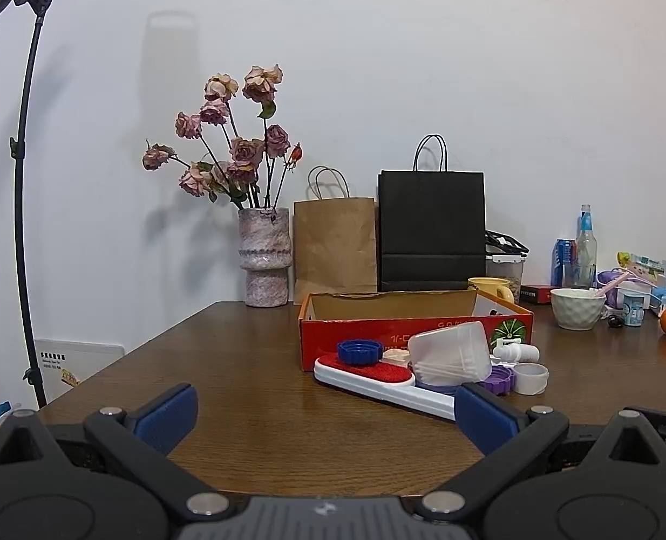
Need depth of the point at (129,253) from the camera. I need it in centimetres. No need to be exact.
108 centimetres

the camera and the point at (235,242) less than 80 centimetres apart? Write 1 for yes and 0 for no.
0

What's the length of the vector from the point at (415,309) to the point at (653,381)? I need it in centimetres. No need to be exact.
45 centimetres

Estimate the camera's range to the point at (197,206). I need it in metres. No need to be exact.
1.06 metres

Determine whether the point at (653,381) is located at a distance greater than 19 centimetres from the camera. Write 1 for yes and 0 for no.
1

